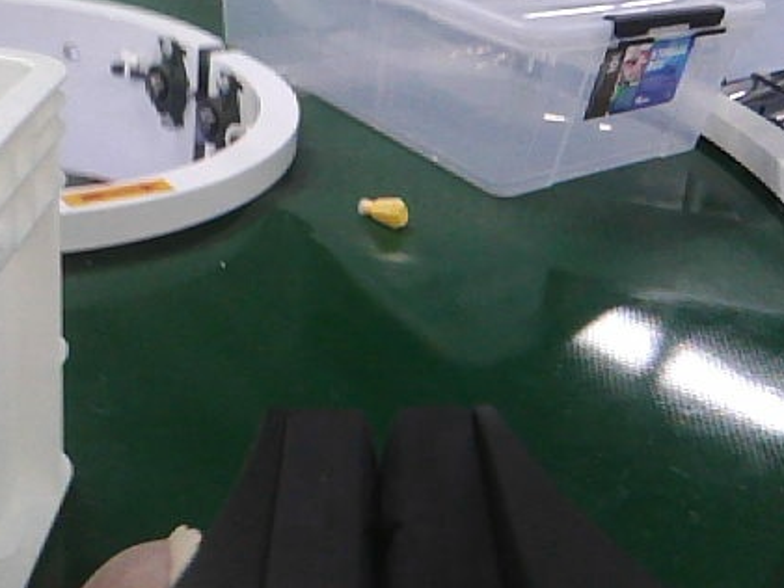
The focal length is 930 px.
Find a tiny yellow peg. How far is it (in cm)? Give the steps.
Pixel: (388, 213)
Edges: (360, 213), (408, 213)
Size in the image = 408 - 360 = 48 px
Physical size ≈ 4.3 cm
Distance from the camera = focal length * physical size / size in the image = 930 * 4.3 / 48 = 83.3 cm
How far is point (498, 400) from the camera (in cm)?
59.4
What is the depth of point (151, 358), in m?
0.598
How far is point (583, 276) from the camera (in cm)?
75.2
